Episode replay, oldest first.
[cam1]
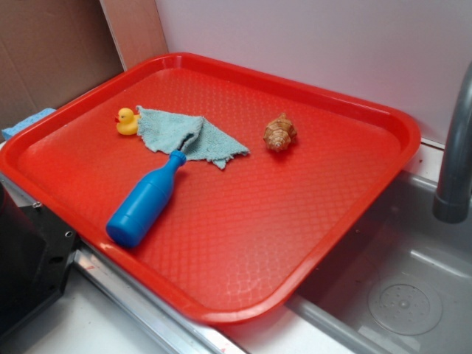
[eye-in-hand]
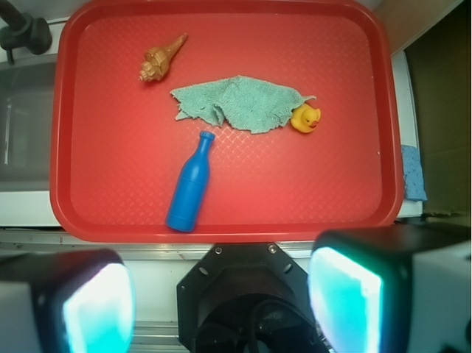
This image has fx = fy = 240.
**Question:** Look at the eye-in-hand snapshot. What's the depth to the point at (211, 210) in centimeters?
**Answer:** 28.0 centimetres

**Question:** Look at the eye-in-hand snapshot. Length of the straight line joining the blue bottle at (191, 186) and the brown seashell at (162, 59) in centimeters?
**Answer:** 14.7 centimetres

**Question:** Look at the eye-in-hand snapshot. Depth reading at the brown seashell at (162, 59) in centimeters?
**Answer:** 26.7 centimetres

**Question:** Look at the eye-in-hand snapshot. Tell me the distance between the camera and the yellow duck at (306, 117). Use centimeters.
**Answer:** 26.4 centimetres

